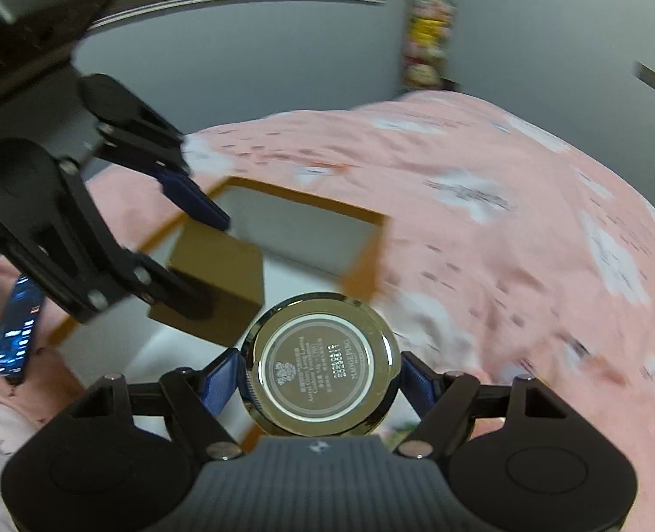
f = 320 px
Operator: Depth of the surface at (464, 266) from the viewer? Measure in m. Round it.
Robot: About 0.44 meters.
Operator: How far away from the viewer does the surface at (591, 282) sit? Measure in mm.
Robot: It's about 416 millimeters away.
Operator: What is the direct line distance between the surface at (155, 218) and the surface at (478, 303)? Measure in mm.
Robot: They're about 426 millimeters apart.
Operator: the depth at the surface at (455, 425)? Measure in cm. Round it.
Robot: I'd say 6 centimeters.
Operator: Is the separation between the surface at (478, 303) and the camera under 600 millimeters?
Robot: Yes
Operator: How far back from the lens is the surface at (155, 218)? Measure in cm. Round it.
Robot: 39 centimeters or so.
